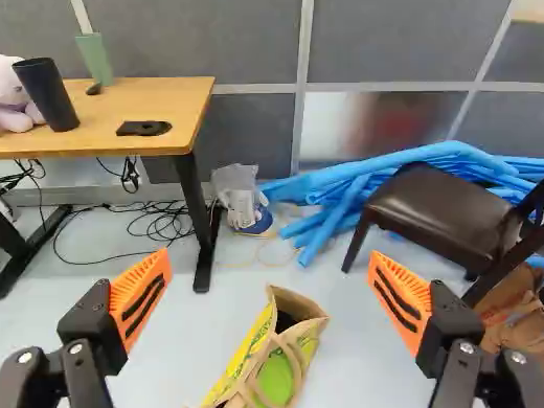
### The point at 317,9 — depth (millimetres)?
971 mm

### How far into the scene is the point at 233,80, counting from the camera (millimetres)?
1093 mm

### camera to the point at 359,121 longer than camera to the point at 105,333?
yep

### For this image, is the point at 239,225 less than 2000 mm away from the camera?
yep

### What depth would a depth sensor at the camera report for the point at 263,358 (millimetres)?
644 mm

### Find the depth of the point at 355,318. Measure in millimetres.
1009 mm

